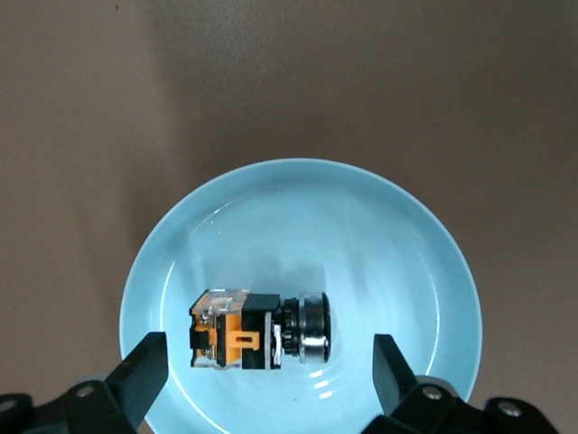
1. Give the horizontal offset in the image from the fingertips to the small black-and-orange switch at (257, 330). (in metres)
left 0.005m
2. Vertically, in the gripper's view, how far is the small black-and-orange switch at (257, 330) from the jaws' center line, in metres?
up 0.012m
